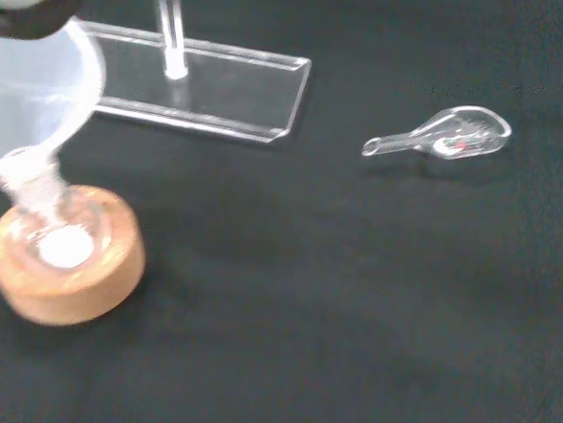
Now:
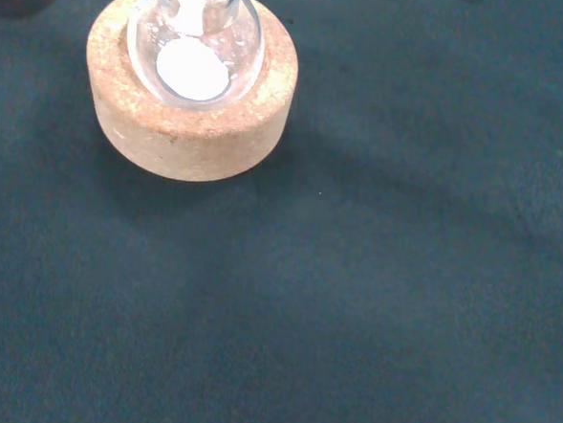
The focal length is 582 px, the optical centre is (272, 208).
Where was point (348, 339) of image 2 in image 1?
[186, 417]
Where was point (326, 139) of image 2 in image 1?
[175, 274]
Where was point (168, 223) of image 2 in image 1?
[56, 356]
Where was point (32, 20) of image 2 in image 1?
out of view
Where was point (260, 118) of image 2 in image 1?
[107, 272]
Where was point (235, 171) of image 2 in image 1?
[105, 310]
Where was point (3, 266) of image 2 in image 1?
out of view
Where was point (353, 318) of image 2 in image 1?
[190, 401]
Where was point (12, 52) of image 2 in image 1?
out of view
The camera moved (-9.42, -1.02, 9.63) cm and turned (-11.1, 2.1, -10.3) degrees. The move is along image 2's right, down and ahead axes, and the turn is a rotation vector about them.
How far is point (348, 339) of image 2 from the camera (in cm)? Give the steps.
In image 1: (186, 417)
Lens distortion: small
With the camera's turn undone = (186, 417) rotated by (11.1, -2.1, 10.3) degrees = (144, 279)
Parallax in x = 144 - 348 = -204 px
Pixels from centre = 144 - 272 = -128 px
Depth = (focal length * move right - pixels from centre * move ahead) / parallax = (582 * (-9.42) - (-128) * 9.63) / (-204) = (-5482.44 - (-1232.64)) / (-204) = -4249.8 / (-204) = 20.8 cm
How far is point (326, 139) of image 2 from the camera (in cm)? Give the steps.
In image 1: (175, 274)
Lens distortion: small
With the camera's turn undone = (175, 274) rotated by (11.1, -2.1, 10.3) degrees = (153, 141)
Parallax in x = 153 - 326 = -173 px
Pixels from centre = 153 - 272 = -119 px
Depth = (focal length * move right - pixels from centre * move ahead) / parallax = (582 * (-9.42) - (-119) * 9.63) / (-173) = (-5482.44 - (-1145.97)) / (-173) = -4336.47 / (-173) = 25.1 cm
